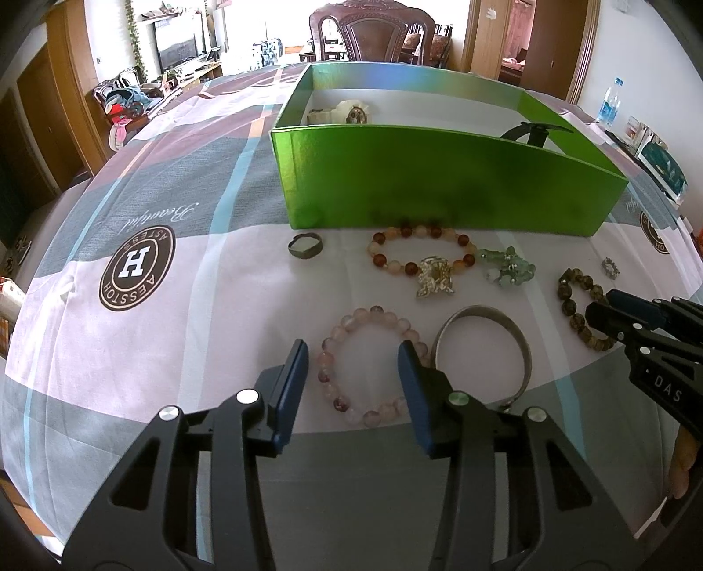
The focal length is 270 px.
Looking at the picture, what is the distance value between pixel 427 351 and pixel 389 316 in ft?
0.091

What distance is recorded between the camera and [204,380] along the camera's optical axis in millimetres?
117

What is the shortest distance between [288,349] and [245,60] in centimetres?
500.0

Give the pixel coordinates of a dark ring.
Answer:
(305, 244)

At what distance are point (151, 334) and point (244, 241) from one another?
0.289 ft

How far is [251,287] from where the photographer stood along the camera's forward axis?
15.0cm

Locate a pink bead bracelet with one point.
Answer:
(327, 374)

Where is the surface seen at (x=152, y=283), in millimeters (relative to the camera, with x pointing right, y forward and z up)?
(-139, 151, -3)

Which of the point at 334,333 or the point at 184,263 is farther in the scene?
the point at 184,263

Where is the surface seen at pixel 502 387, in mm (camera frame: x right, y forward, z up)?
(78, 117, -57)

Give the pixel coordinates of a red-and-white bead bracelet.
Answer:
[382,259]

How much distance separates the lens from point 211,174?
222 millimetres

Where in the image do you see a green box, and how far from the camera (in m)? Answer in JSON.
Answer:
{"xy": [439, 175], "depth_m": 0.140}

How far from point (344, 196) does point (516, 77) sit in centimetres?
424.1

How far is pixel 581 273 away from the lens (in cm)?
15.3

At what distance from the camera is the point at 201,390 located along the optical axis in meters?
0.114

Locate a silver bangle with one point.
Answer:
[525, 351]

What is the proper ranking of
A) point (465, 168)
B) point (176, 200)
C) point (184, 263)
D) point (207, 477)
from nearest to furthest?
point (207, 477) → point (465, 168) → point (184, 263) → point (176, 200)

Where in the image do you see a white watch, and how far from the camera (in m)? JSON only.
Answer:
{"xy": [351, 113], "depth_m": 0.221}

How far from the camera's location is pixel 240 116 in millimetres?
309

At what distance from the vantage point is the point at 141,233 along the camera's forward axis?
0.591 feet

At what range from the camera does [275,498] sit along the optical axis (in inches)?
3.41

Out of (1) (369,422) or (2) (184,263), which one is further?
(2) (184,263)
